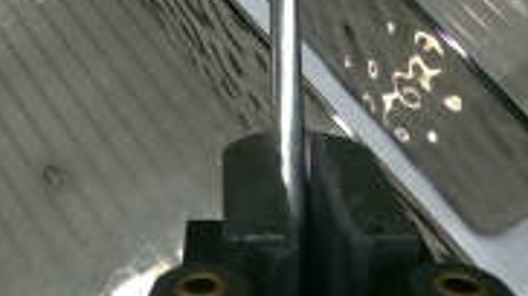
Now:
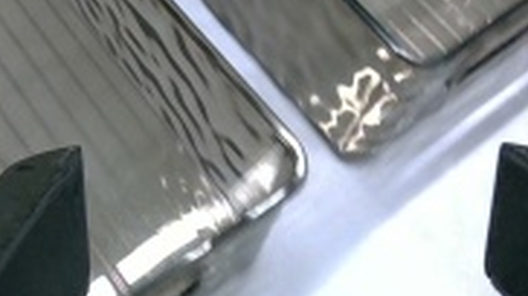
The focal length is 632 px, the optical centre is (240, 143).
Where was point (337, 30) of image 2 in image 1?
[494, 131]
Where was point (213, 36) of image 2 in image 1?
[340, 105]
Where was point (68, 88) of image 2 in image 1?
[203, 164]
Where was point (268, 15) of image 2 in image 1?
[407, 98]
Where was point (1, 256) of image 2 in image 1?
on the gripper
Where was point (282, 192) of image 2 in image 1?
out of view
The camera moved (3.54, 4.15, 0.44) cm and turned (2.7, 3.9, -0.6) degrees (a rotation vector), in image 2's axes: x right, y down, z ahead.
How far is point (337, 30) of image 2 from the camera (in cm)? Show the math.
In image 1: (494, 131)
Lens distortion: small
Without the rotation = (494, 131) rotated by (-2.7, -3.9, 0.6) degrees = (445, 163)
Parallax in y = 163 - 30 = 133 px
Pixels from centre = 163 - 143 = 20 px
Depth = (focal length * move down - pixels from centre * move ahead) / parallax = (632 * 4.15 - 20 * 0.44) / 133 = (2622.8 - 8.8) / 133 = 2614 / 133 = 19.7 cm
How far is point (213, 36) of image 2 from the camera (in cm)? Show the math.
In image 1: (340, 105)
Lens distortion: small
Without the rotation = (340, 105) rotated by (-2.7, -3.9, 0.6) degrees = (296, 136)
Parallax in y = 136 - 36 = 100 px
Pixels from centre = 136 - 143 = -7 px
Depth = (focal length * move down - pixels from centre * move ahead) / parallax = (632 * 4.15 - (-7) * 0.44) / 100 = (2622.8 - (-3.08)) / 100 = 2625.88 / 100 = 26.3 cm
